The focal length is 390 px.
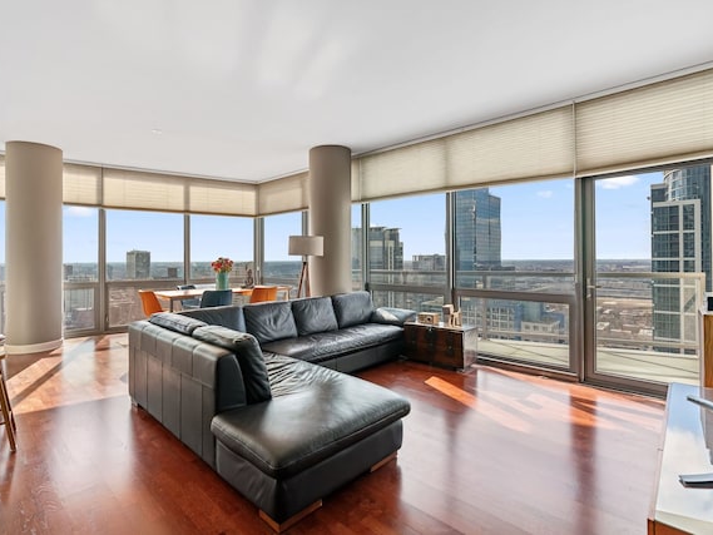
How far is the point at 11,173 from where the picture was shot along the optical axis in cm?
472

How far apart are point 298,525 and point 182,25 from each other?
300 centimetres

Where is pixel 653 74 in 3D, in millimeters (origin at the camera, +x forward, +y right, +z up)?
(3344, 2486, 1619)

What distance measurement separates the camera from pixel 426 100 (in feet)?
12.6

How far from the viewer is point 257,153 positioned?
5.55m

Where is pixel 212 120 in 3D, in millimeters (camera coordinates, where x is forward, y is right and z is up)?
(4223, -1599, 1622)

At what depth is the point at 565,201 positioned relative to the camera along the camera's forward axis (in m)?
4.09

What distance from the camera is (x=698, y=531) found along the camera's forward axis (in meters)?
1.12

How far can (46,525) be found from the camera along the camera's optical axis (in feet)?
5.73

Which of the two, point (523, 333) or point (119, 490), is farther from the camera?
point (523, 333)

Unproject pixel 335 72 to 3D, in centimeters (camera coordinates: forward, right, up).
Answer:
(317, -18, 160)

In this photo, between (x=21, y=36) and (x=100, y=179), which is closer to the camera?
(x=21, y=36)

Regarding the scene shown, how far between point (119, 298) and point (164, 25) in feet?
16.4

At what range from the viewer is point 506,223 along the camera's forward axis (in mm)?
4531

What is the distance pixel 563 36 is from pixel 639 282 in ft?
7.53

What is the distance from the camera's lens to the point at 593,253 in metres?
3.88

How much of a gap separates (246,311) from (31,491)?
2.01m

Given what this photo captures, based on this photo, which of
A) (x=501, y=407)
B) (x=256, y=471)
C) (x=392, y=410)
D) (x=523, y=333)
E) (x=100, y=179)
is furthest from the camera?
(x=100, y=179)

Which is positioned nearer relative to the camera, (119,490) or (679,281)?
(119,490)

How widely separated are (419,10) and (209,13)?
4.28 ft

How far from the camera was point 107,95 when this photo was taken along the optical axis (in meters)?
3.51

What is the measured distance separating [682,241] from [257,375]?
12.1 ft

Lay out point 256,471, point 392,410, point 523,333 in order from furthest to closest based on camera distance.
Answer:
point 523,333 > point 392,410 > point 256,471
